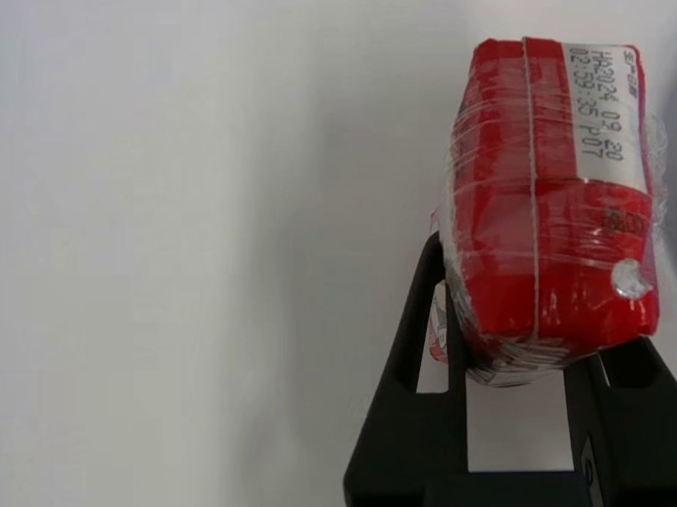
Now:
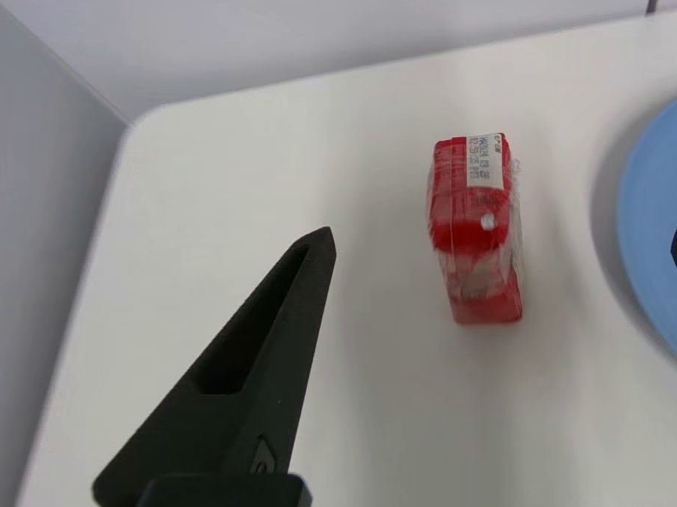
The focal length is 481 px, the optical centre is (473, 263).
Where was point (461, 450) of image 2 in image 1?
out of view
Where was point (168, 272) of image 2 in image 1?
out of view
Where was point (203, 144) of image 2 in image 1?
[37, 47]
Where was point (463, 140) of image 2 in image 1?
moved
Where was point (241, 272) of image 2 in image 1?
[100, 264]
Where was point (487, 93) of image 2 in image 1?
out of view
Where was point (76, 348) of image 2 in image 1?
out of view
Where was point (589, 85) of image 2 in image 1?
out of view
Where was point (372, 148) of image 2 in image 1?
[307, 56]
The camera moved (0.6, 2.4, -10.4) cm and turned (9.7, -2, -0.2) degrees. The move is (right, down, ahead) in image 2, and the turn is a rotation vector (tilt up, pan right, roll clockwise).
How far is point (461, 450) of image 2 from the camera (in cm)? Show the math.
Same point in image 1: out of view, so can't triangulate
Estimated depth ≈ 22.1 cm
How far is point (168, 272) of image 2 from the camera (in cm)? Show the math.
Same point in image 1: out of view, so can't triangulate
Estimated depth ≈ 28.6 cm
